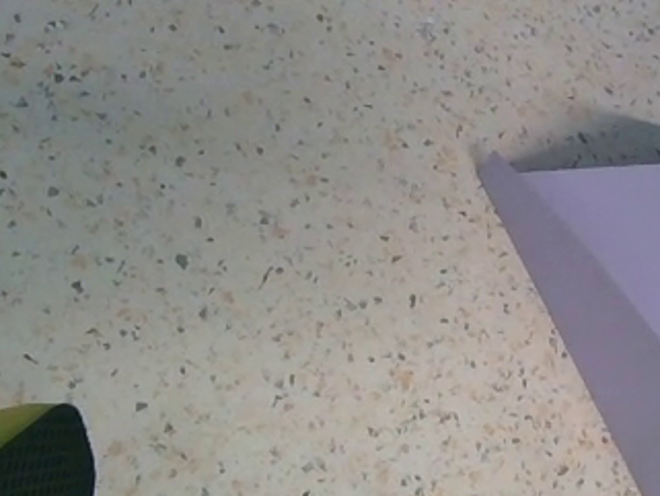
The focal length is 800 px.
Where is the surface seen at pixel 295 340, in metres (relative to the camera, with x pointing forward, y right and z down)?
(0.243, -0.010, 0.027)

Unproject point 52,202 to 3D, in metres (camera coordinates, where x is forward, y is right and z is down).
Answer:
(0.225, -0.074, -0.013)

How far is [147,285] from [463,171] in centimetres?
11.1

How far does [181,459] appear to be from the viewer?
22.7 centimetres

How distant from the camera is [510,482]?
26.1cm

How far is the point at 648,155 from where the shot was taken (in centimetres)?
30.5

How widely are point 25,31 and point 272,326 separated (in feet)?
0.35

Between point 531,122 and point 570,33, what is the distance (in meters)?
0.05

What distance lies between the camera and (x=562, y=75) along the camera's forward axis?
0.29m

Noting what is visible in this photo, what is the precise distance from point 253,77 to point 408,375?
0.10 meters

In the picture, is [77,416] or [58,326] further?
[58,326]

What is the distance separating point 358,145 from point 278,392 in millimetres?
81

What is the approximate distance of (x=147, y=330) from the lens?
0.750 feet

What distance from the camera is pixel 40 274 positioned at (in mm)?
221

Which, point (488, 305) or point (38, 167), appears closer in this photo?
point (38, 167)

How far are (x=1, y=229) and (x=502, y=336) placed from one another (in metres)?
0.15

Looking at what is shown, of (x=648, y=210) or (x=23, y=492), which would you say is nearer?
(x=23, y=492)

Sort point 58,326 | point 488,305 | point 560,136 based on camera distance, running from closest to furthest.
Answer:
point 58,326, point 488,305, point 560,136

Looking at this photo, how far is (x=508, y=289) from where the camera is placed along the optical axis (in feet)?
0.89

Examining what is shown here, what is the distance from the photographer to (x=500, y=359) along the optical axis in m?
0.27

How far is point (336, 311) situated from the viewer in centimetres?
24.9

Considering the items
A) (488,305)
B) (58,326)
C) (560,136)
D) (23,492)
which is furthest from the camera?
(560,136)

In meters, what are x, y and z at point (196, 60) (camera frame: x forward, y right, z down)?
(0.244, -0.040, -0.057)
